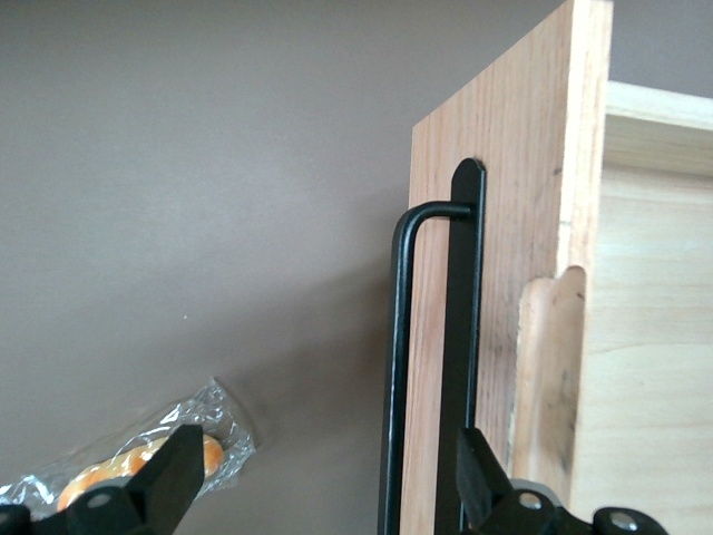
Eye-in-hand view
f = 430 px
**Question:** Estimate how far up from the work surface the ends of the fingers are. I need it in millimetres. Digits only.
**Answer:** 254

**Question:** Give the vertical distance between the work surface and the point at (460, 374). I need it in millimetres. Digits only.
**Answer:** 256

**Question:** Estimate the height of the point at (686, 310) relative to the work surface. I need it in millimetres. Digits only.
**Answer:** 208

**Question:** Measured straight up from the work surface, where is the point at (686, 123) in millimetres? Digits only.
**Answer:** 274

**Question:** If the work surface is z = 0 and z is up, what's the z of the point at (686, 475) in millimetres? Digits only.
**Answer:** 207

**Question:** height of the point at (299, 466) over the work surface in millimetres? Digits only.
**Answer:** 0

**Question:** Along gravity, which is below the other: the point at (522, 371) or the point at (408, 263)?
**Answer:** point at (408, 263)

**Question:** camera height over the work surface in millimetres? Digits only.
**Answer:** 413

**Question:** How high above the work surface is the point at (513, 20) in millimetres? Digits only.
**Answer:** 0

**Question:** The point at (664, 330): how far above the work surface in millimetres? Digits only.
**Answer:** 208

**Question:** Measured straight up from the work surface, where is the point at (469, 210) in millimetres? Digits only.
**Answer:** 252

